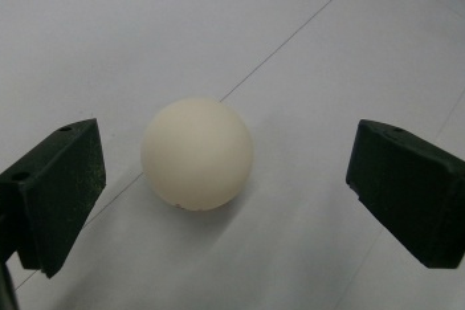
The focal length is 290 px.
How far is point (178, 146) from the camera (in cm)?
8.6
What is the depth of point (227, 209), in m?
0.116
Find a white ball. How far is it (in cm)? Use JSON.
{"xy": [196, 154], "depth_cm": 8.5}
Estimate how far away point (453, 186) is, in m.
0.060
